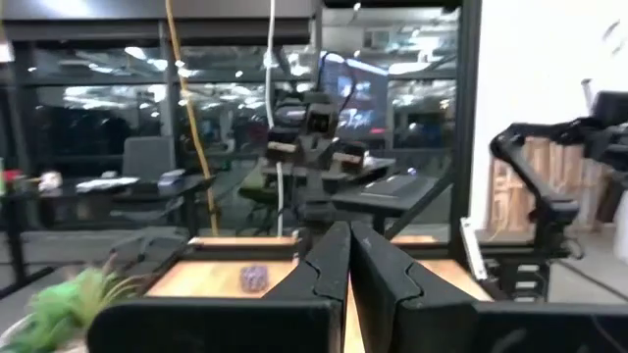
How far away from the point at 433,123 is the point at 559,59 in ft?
4.411

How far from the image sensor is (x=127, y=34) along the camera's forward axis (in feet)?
10.730

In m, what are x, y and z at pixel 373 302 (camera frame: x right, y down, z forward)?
(0.013, 0.029, 0.074)

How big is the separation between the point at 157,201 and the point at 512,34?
11.906 feet

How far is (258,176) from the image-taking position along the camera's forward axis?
3189mm

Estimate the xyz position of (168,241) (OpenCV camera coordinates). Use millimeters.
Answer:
(-1479, 613, 3145)

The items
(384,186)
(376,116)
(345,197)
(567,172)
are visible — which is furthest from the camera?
(567,172)

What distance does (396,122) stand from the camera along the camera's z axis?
3639mm

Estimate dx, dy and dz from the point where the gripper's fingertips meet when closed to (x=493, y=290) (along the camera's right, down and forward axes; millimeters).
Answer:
(366, 217, 563)

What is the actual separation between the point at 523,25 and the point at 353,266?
4056 mm

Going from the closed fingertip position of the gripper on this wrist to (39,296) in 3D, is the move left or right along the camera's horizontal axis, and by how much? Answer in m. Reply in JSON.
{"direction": "left", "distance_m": 0.342}

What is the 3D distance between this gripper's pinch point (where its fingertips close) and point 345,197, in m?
1.150

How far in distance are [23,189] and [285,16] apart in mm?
2690

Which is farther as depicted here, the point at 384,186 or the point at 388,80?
the point at 388,80

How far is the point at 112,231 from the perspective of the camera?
3.427 metres

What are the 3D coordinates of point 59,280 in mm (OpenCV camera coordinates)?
(-1975, 774, 2409)

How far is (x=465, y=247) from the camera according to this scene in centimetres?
79.1

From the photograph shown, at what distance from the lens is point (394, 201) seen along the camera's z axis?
117.2cm

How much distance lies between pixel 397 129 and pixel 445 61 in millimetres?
936

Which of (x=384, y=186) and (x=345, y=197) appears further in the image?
(x=384, y=186)

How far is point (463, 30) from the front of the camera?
744 millimetres

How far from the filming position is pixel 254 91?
357.2cm

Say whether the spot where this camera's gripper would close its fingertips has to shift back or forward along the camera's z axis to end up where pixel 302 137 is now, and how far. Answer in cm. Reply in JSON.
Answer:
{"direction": "forward", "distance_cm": 50.5}

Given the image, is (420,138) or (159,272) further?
(420,138)

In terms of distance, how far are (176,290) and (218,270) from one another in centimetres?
11.7

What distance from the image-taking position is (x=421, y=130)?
11.982 feet

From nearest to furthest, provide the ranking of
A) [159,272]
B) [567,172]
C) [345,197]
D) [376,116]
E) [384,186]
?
1. [159,272]
2. [345,197]
3. [384,186]
4. [376,116]
5. [567,172]
